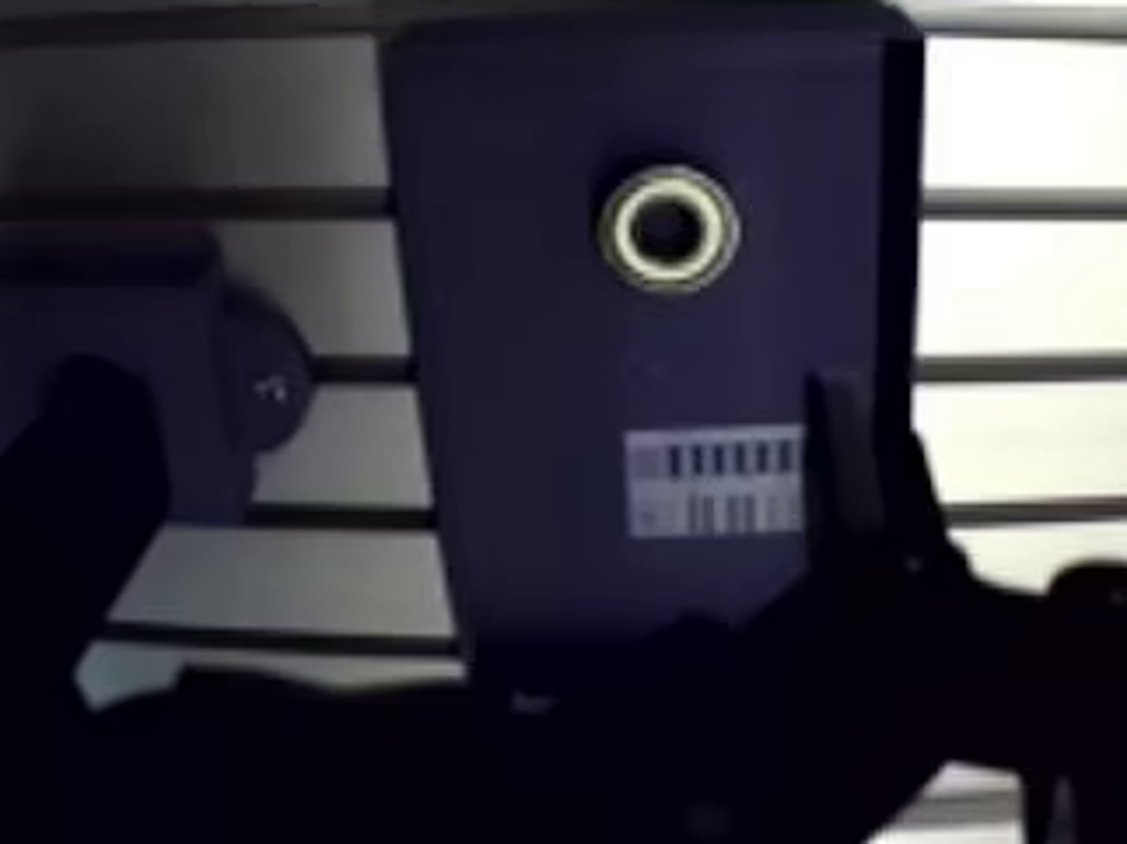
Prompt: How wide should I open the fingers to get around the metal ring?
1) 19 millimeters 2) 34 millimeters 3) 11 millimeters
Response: 2

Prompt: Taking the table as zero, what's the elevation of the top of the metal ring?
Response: 18 millimeters

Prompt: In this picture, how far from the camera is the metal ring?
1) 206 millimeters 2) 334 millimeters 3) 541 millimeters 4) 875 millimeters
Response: 2

